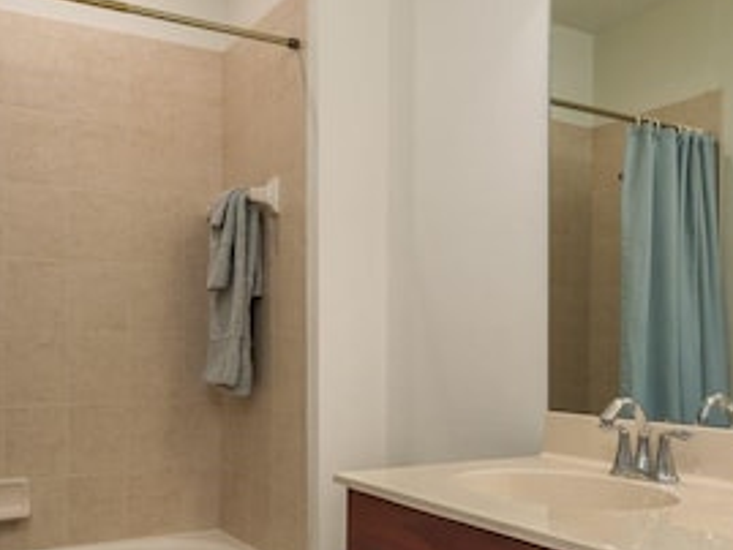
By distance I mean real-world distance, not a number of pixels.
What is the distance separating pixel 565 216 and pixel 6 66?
1.95m

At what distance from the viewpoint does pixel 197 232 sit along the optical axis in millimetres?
3036

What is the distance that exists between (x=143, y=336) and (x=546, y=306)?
5.25ft

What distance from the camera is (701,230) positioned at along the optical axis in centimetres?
158

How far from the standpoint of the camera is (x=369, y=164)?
96.7 inches

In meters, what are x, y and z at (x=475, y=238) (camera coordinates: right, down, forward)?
(0.28, -0.09, 2.09)

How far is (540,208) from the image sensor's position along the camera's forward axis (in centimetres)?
189

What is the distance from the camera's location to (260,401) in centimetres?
273

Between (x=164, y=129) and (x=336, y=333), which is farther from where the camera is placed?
(x=164, y=129)

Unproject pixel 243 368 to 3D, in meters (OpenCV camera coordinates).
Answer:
(-0.39, 0.31, 2.68)

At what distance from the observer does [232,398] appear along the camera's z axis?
2.95 meters

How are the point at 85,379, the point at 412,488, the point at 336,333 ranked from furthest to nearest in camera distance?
the point at 85,379 → the point at 336,333 → the point at 412,488

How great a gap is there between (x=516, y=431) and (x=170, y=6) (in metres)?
2.04

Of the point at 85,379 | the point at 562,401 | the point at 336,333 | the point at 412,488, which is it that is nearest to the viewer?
the point at 412,488

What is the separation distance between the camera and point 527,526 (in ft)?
3.62

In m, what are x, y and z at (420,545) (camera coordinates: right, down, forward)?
(0.09, 0.46, 1.34)

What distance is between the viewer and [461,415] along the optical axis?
2.10 m

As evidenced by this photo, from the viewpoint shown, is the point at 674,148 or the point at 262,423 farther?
the point at 262,423

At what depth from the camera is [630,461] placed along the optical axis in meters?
1.54

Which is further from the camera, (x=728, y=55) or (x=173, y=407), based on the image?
(x=173, y=407)

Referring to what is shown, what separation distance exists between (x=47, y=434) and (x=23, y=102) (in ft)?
3.58

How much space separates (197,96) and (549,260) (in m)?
1.71

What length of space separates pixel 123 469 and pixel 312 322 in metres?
0.98
